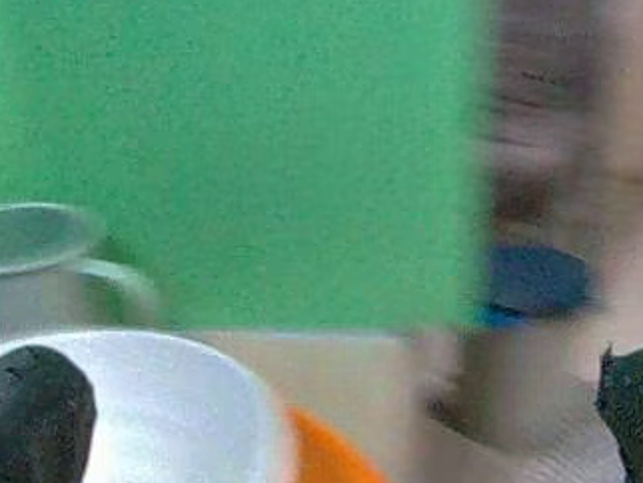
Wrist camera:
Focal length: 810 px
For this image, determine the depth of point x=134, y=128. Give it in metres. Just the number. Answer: 0.399
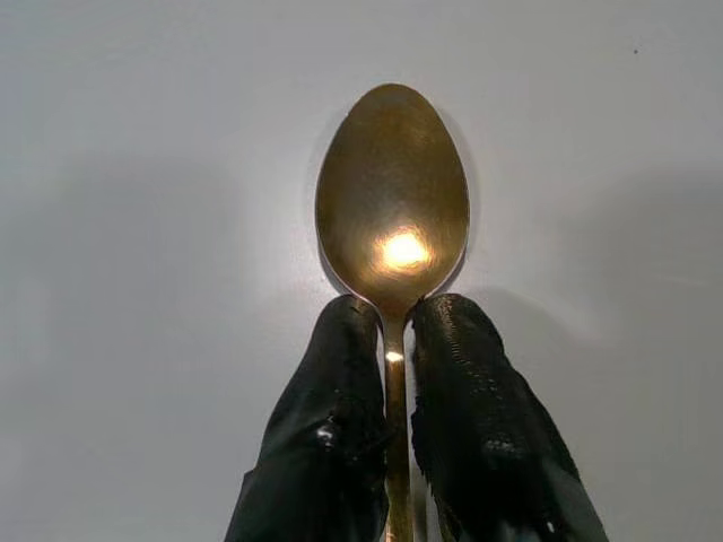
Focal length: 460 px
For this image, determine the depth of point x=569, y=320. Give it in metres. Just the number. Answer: 0.113
